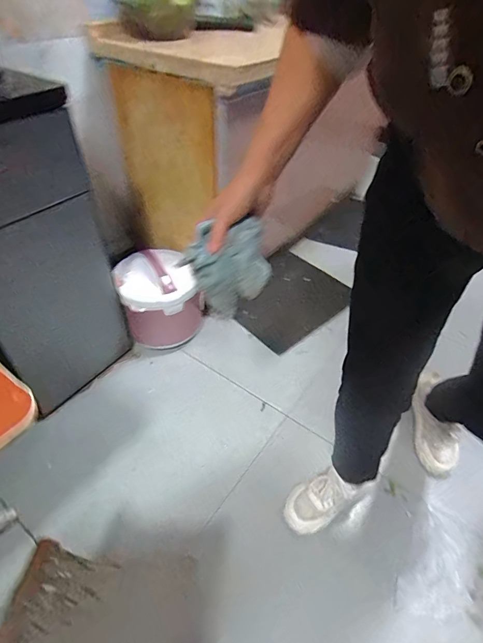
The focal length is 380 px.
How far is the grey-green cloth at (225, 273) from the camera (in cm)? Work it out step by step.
Opposite edges: (232, 224), (232, 317)
True span: about 12.8 cm
Span in pixels = 317 - 224 = 93 px
Depth = focal length * true span / span in pixels = 380 * 12.8 / 93 = 52.3 cm
